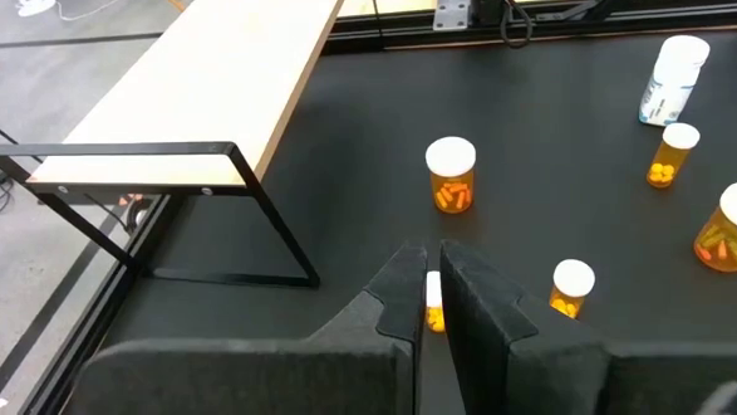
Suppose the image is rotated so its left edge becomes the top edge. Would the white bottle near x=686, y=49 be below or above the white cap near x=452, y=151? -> below
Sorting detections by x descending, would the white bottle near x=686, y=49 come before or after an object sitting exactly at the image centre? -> before
